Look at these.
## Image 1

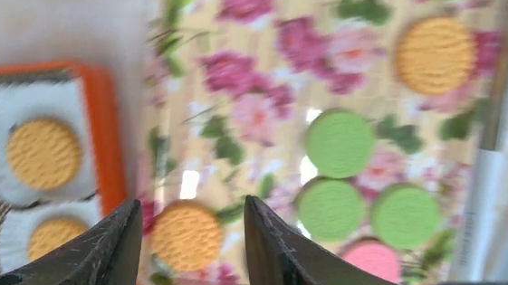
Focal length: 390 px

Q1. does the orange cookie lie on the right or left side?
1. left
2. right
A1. 2. right

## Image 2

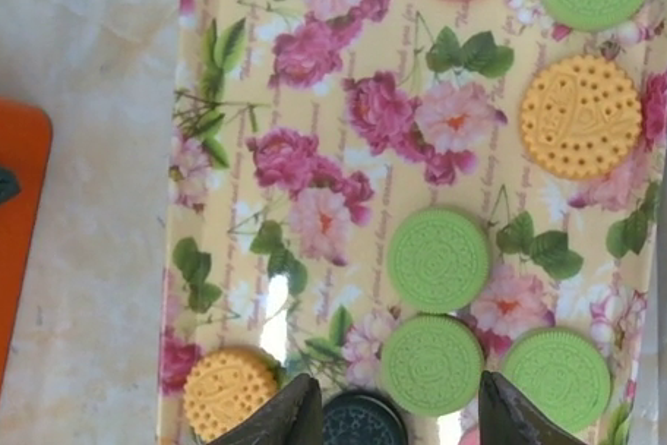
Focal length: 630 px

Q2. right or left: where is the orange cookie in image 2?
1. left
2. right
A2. 2. right

